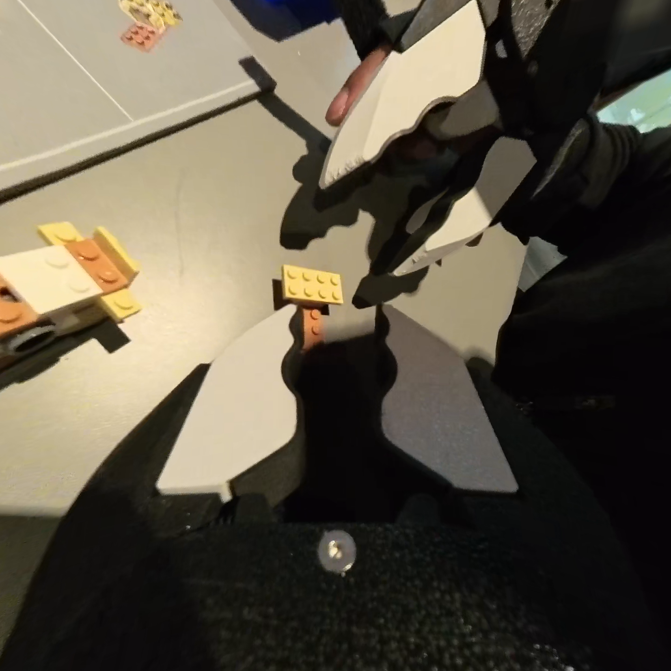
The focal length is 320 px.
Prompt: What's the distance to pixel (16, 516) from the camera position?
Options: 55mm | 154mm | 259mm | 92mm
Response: 92mm

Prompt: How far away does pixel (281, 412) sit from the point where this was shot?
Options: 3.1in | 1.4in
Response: 3.1in

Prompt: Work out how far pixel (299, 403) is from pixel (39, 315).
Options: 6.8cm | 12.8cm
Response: 6.8cm

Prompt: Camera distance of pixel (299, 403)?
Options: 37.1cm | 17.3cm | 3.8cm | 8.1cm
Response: 8.1cm

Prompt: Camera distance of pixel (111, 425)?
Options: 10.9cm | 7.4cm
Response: 10.9cm

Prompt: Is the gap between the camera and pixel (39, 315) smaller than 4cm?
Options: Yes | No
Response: No

